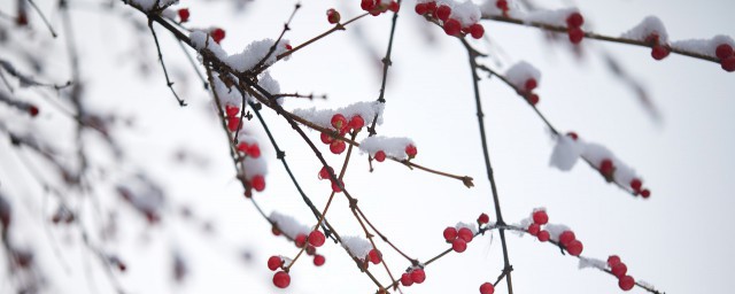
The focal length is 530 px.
the clump of snow @ x=346, y=111 observed depth:
23.2 cm
